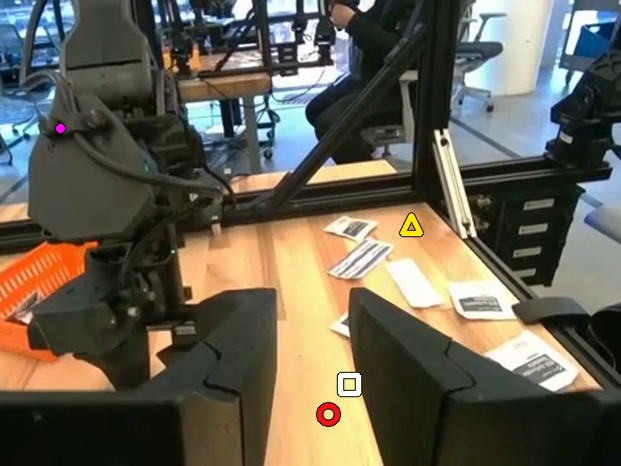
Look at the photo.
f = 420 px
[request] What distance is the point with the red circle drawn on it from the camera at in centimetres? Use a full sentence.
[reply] From the lens, the point with the red circle drawn on it is about 33.7 centimetres away.
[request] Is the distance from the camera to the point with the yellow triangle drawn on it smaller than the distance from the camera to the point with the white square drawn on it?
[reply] No
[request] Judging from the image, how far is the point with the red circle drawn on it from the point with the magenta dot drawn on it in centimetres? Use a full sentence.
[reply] The 3D distance between the point with the red circle drawn on it and the point with the magenta dot drawn on it comes to 27.8 centimetres.
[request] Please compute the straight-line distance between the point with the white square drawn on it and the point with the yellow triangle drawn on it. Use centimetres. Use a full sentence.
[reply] The estimated distance from the point with the yellow triangle drawn on it to the point with the white square drawn on it is 29.5 centimetres.
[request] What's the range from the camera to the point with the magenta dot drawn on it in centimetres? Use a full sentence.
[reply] In this image, the depth of the point with the magenta dot drawn on it is roughly 21.1 centimetres.
